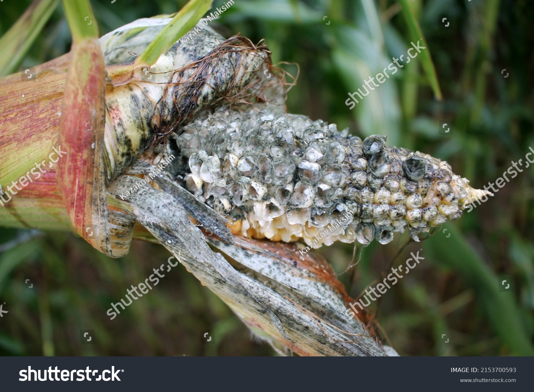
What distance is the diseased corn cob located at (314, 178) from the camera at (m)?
Approx. 0.204 m
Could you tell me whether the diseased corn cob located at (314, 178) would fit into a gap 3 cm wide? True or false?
False
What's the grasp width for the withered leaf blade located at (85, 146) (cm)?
Approx. 1.6 cm
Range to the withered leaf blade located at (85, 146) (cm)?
Approx. 18.9 cm
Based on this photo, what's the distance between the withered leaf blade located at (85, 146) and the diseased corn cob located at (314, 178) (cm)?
Approx. 8.9 cm
